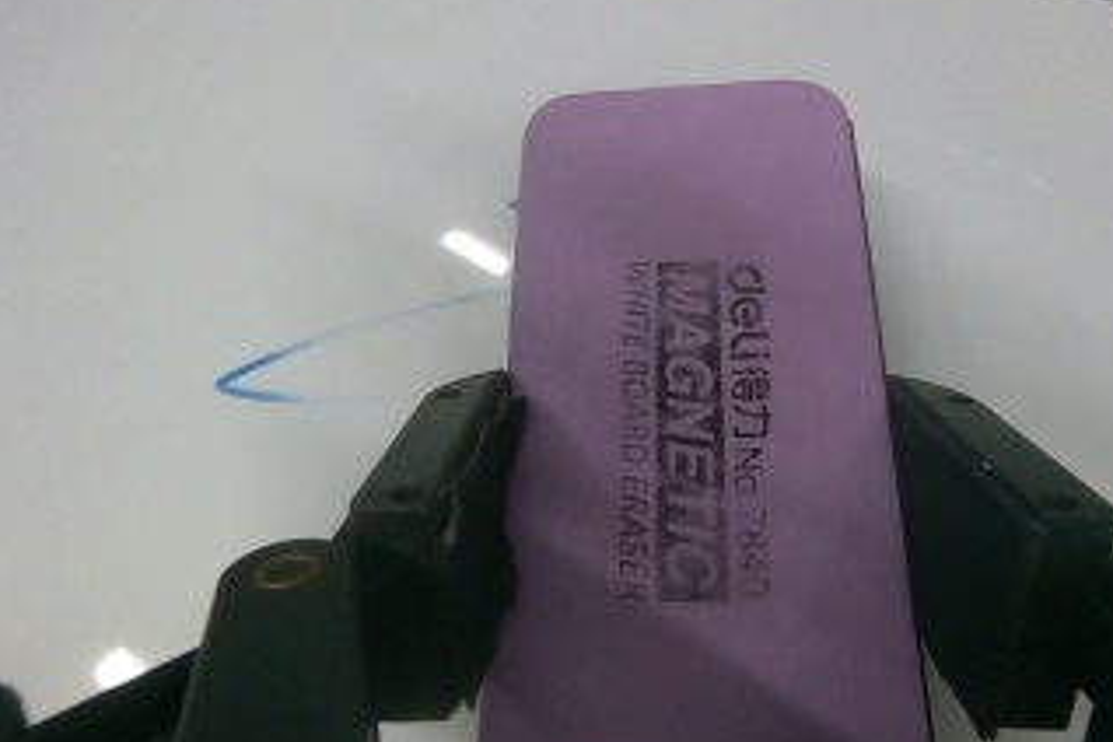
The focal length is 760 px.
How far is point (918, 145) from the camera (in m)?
0.14
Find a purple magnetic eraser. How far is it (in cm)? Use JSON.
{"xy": [705, 684], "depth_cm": 7.9}
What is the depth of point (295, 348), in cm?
14.0
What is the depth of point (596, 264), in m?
0.09
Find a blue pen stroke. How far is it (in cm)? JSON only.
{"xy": [229, 383], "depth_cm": 13.9}
